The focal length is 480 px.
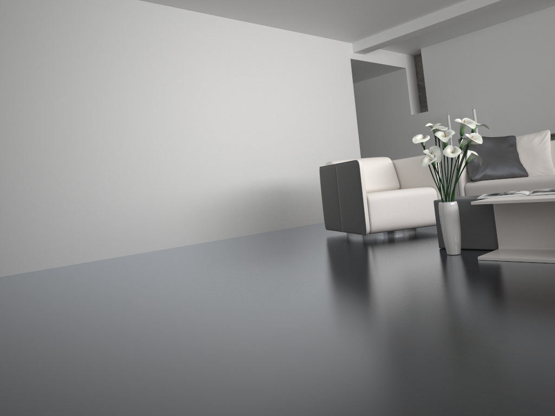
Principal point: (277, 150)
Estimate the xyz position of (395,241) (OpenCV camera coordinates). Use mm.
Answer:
(902, 694, 3635)

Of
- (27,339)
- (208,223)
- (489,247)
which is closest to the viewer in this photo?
(27,339)

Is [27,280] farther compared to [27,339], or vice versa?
[27,280]

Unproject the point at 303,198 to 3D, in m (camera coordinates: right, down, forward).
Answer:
(0.33, 0.60, 5.97)

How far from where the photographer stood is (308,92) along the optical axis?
626 cm

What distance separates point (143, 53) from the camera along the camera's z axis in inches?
188

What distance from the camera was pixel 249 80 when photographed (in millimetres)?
5622

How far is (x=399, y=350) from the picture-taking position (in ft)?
4.41

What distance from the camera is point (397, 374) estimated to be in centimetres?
118

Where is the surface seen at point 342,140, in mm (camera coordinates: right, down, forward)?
(893, -148, 6583)

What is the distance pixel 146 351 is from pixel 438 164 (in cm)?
312

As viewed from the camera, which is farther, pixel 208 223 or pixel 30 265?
pixel 208 223

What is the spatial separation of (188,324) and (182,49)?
12.3ft

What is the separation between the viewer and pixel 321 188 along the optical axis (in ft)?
15.2

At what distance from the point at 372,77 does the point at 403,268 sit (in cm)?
620

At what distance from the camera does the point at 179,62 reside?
5025 millimetres

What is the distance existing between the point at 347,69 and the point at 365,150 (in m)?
2.09

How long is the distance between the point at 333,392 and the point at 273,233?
4144 millimetres

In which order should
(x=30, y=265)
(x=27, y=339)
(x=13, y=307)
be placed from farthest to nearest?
(x=30, y=265), (x=13, y=307), (x=27, y=339)

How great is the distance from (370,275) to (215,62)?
3535mm

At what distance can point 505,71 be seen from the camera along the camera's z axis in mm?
6631

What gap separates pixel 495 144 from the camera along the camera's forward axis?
4.64 m
